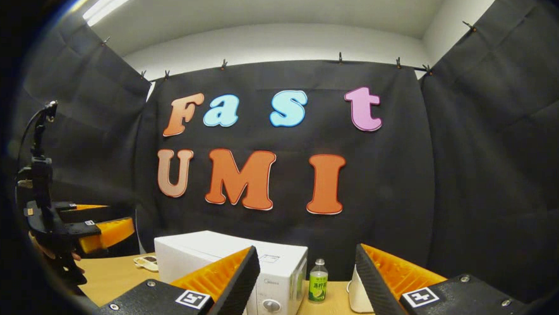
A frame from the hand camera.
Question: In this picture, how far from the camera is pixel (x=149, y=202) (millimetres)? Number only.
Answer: 1049

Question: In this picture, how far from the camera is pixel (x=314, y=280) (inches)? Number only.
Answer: 21.0

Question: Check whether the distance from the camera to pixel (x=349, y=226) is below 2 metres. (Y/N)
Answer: Y

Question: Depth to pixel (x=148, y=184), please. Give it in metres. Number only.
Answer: 1.078

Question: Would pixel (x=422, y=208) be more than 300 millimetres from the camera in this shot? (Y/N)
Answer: Y

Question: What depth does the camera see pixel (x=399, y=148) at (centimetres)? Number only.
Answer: 79.1

